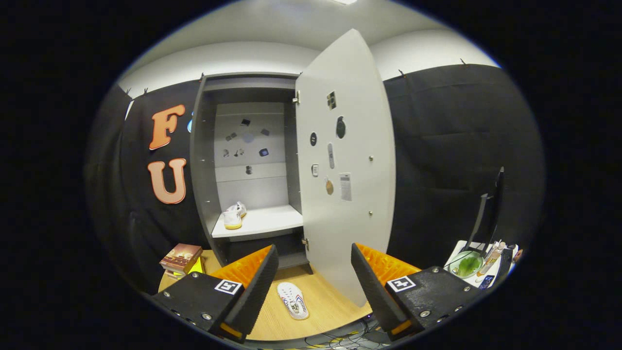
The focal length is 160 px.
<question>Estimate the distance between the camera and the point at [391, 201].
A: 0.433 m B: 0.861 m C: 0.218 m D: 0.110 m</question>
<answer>C: 0.218 m</answer>
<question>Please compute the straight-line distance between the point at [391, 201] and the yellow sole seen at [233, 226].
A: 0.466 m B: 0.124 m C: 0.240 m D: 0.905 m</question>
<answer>A: 0.466 m</answer>
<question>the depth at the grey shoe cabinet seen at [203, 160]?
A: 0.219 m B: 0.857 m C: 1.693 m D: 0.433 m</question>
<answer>D: 0.433 m</answer>
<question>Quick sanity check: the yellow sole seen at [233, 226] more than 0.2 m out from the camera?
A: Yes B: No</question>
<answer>A: Yes</answer>
